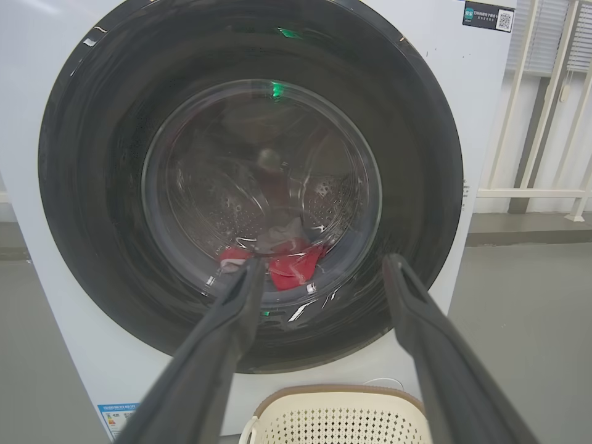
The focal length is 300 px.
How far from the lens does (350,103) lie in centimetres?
33.5

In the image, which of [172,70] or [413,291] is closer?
[413,291]

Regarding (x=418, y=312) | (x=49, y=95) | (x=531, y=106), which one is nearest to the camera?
(x=418, y=312)

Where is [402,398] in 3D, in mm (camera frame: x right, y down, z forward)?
(182, 303, 478)

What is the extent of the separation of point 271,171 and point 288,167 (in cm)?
2.7

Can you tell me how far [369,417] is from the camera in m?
0.507

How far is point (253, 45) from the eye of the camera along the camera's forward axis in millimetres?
305

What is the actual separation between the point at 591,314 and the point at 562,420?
529mm

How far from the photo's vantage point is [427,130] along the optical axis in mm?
329

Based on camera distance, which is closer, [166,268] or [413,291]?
[413,291]

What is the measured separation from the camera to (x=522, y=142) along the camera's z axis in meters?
1.399

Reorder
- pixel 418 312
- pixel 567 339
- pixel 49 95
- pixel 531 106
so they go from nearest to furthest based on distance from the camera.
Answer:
pixel 418 312 → pixel 49 95 → pixel 567 339 → pixel 531 106

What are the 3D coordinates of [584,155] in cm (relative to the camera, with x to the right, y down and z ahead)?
(145.3, -34.2, 135.8)

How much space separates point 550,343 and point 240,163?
0.967m

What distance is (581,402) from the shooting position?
0.576m

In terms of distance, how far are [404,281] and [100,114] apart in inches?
13.77

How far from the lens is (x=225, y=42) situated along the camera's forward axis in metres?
0.302

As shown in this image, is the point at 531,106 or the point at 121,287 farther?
the point at 531,106

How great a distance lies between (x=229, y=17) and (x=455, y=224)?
1.102 ft

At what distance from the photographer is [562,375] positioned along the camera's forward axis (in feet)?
2.132

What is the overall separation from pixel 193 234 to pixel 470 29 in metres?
0.462

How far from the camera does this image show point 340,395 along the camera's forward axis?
0.504 meters

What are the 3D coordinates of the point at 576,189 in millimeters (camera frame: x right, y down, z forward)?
(1443, -172, 1388)
